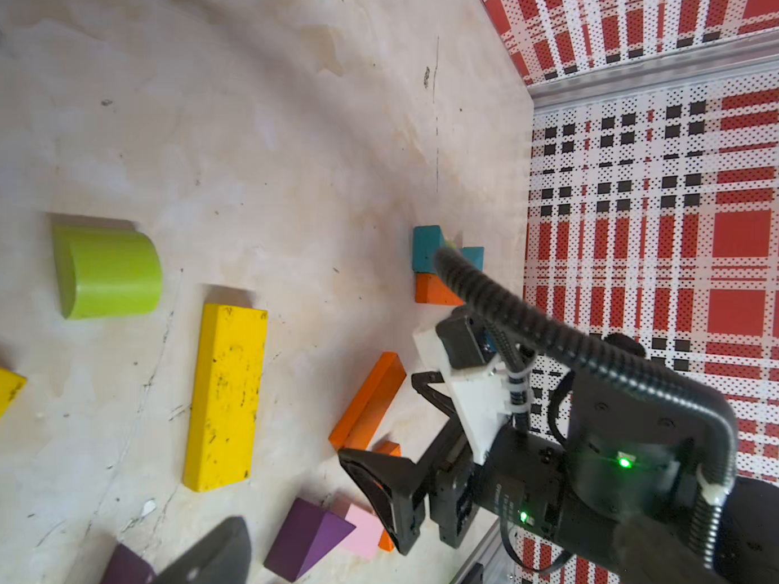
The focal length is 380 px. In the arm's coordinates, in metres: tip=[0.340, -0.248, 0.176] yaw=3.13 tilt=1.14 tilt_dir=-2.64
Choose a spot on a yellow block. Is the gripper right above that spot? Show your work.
Yellow block: pixel (233, 326)
Where the gripper would land: (121, 442)
Error right in the image ≈ 0.041 m
Error up in the image ≈ 0.048 m
Image right, in the arm's axes = (cos(yaw), sin(yaw)) = (cos(3.13), sin(3.13)) = (-1.000, 0.012)
Image up, in the arm's axes = (-sin(yaw), cos(yaw)) = (-0.012, -1.000)
Move = error right × image right + error up × image up = 0.041 × (-1.000, 0.012) + 0.048 × (-0.012, -1.000) = (-0.042, -0.048) m
New position = tip + move = (0.340, -0.248) + (-0.042, -0.048) = (0.298, -0.296) m
Length of the move = √((-0.042)² + (-0.048)²) = 0.064 m
Lined up (within 0.02 m)? 0.064 ≥ 0.02, so no
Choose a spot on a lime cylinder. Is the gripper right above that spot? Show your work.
Lime cylinder: pixel (106, 261)
Where the gripper would land: (121, 442)
Error right in the image ≈ -0.014 m
Error up in the image ≈ 0.073 m
Image right, in the arm's axes = (cos(yaw), sin(yaw)) = (cos(3.13), sin(3.13)) = (-1.000, 0.012)
Image up, in the arm's axes = (-sin(yaw), cos(yaw)) = (-0.012, -1.000)
Move = error right × image right + error up × image up = -0.014 × (-1.000, 0.012) + 0.073 × (-0.012, -1.000) = (0.013, -0.073) m
New position = tip + move = (0.340, -0.248) + (0.013, -0.073) = (0.353, -0.321) m
Length of the move = √(0.013² + (-0.073)²) = 0.074 m
Lined up (within 0.02 m)? 0.074 ≥ 0.02, so no
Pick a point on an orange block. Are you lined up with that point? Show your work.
Orange block: pixel (354, 432)
Where the gripper would land: (121, 442)
Error right in the image ≈ 0.143 m
Error up in the image ≈ -0.029 m (as if seen from straight overhead; perspective puts the point's pixel above the landing spot)
Image right, in the arm's axes = (cos(yaw), sin(yaw)) = (cos(3.13), sin(3.13)) = (-1.000, 0.012)
Image up, in the arm's axes = (-sin(yaw), cos(yaw)) = (-0.012, -1.000)
Move = error right × image right + error up × image up = 0.143 × (-1.000, 0.012) + (-0.029) × (-0.012, -1.000) = (-0.143, 0.031) m
New position = tip + move = (0.340, -0.248) + (-0.143, 0.031) = (0.197, -0.217) m
Length of the move = √((-0.143)² + 0.031²) = 0.146 m
Lined up (within 0.02 m)? 0.146 ≥ 0.02, so no
